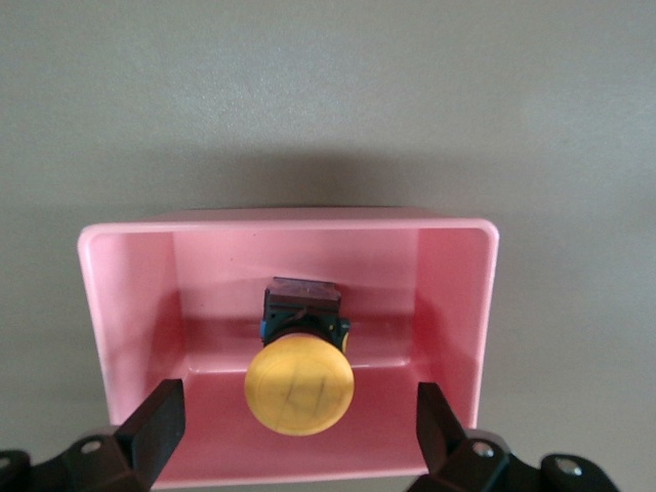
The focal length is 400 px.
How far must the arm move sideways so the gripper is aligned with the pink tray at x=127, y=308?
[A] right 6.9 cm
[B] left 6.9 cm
B
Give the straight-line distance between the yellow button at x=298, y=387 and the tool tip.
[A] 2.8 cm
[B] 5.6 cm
A
